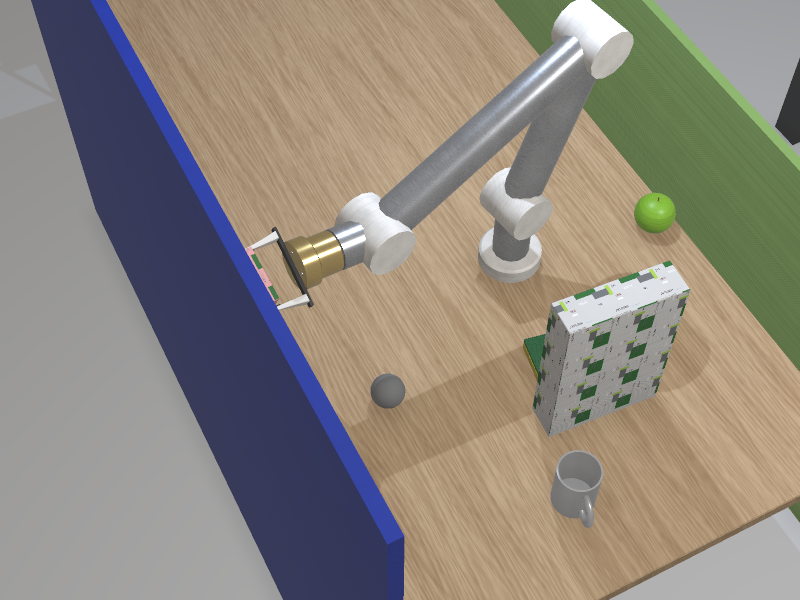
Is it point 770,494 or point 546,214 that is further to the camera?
point 546,214

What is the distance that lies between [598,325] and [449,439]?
0.358 m

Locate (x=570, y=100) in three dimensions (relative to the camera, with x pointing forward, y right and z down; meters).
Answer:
(1.911, 0.262, -0.306)

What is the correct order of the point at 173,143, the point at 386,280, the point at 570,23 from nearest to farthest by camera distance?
the point at 173,143 < the point at 570,23 < the point at 386,280

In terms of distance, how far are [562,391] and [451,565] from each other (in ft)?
1.022

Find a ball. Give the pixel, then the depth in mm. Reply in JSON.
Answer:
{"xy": [387, 391], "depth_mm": 1988}

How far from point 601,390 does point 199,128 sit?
95.3 cm

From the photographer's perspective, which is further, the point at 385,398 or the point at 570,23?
the point at 385,398

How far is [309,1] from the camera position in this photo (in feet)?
8.519

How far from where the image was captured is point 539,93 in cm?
183.6

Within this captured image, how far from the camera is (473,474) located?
1.962m

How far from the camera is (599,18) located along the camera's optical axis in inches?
72.43

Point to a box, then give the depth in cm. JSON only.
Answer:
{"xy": [608, 347], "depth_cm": 183.8}

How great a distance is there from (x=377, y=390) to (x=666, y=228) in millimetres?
618

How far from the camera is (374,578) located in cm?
142.7

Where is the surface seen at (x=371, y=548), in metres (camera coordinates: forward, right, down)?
(1.370, -0.031, 0.274)

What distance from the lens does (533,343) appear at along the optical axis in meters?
2.075

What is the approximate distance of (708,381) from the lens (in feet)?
6.767

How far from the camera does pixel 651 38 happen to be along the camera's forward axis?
7.981 ft
